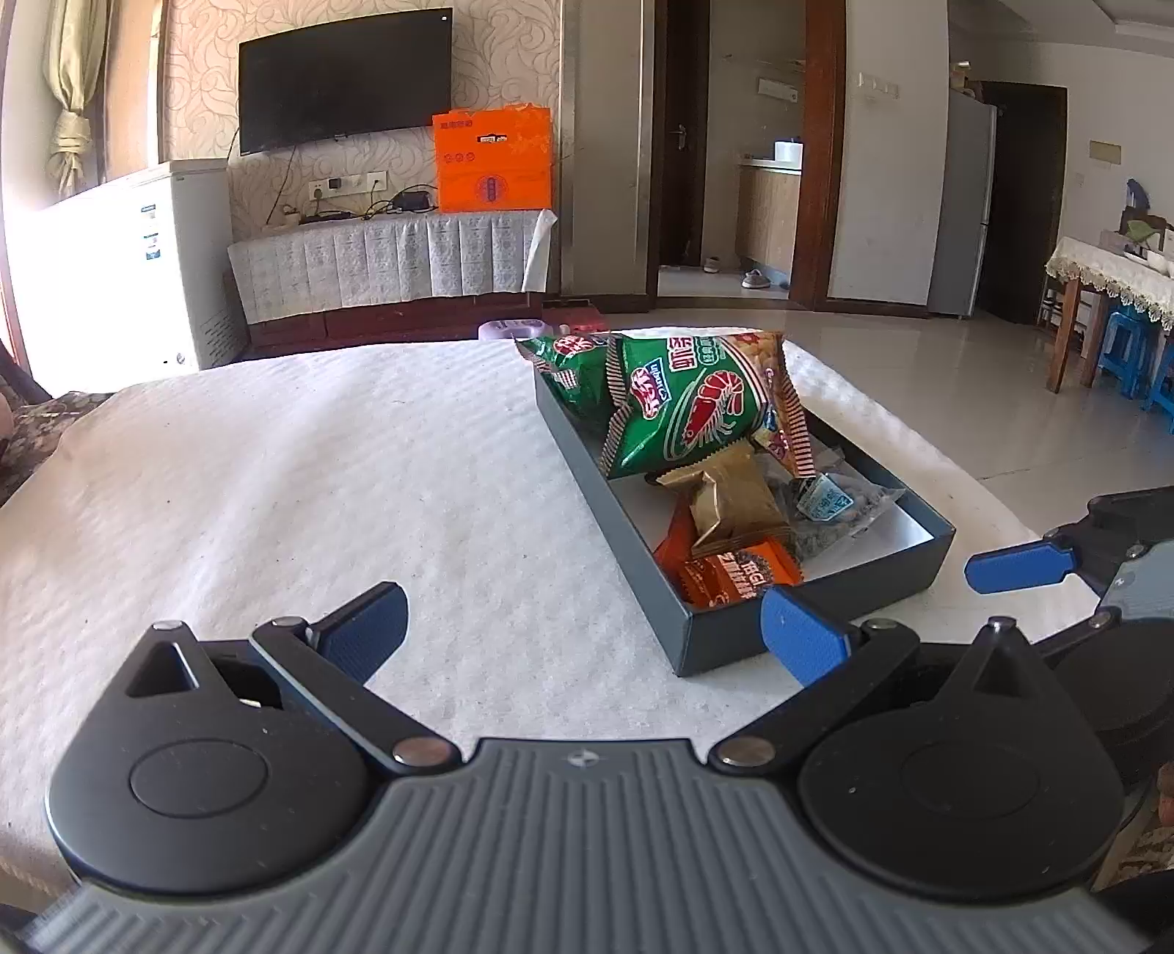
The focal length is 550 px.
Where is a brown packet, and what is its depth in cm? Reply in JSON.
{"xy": [735, 508], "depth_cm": 26.8}
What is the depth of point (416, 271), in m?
1.807
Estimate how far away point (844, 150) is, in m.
2.164
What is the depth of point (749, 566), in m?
0.254
